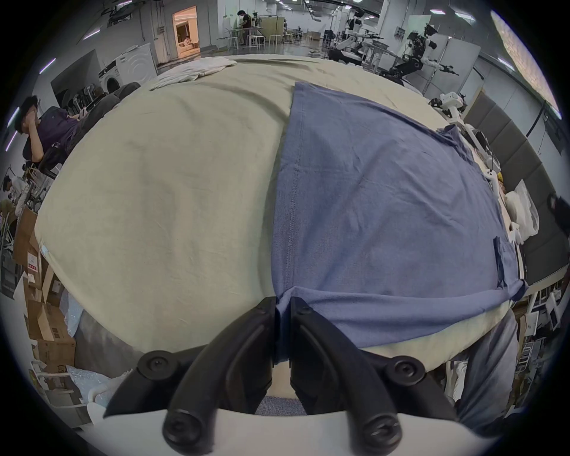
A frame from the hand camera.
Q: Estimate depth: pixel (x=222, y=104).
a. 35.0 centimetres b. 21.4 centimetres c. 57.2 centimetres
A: b
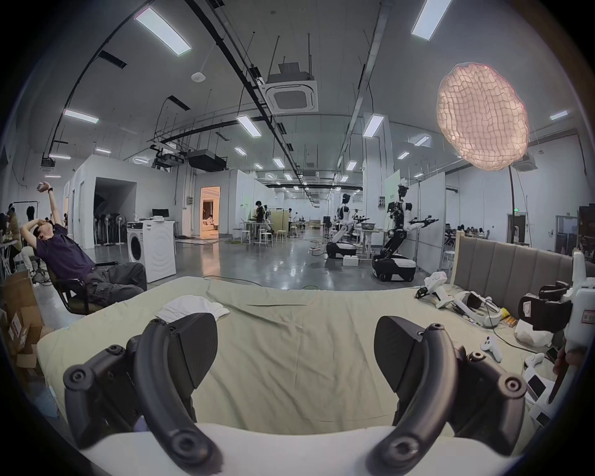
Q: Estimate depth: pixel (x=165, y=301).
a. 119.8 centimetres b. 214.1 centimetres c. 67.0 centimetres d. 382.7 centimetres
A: c
